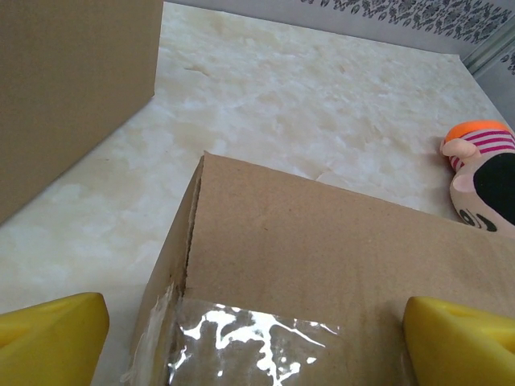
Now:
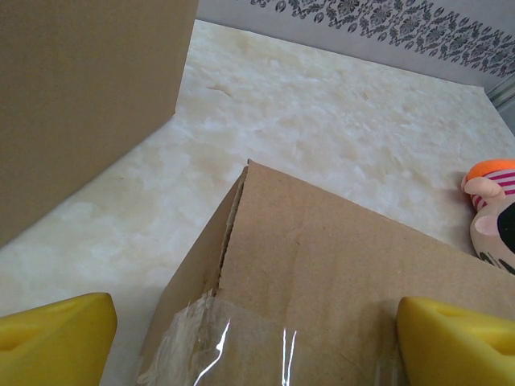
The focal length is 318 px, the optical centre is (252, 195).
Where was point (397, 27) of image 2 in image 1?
[369, 0]
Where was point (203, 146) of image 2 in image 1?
[184, 125]
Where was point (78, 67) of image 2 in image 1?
[52, 43]
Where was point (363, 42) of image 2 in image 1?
[337, 15]
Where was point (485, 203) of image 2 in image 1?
[463, 164]
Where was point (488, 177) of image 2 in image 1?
[464, 138]
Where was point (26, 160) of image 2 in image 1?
[10, 139]
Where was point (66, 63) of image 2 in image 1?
[39, 39]
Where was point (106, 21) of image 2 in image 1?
out of view
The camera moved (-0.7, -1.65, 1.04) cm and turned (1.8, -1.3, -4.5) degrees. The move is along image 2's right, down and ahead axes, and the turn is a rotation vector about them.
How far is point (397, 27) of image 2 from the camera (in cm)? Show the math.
In image 1: (369, 0)
Lens distortion: small
Corrected for the turn = (369, 0) rotated by (-1.8, 1.3, 4.5) degrees = (390, 22)
Shift in x = 390 − 397 = -7 px, too small to triangulate
Estimated depth ≈ 46.6 cm
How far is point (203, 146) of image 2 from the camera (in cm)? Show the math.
In image 1: (184, 125)
Lens distortion: small
Corrected for the turn = (184, 125) rotated by (-1.8, 1.3, 4.5) degrees = (197, 131)
Shift in y = 131 − 146 = -15 px
Pixels from centre = 131 − 195 = -64 px
Depth = (focal length × move down − pixels from centre × move ahead) / shift = (318 × (-1.65) − (-64) × 1.04) / (-15) = (-524.7 − (-66.56)) / (-15) = -458.14 / (-15) = 30.5 cm
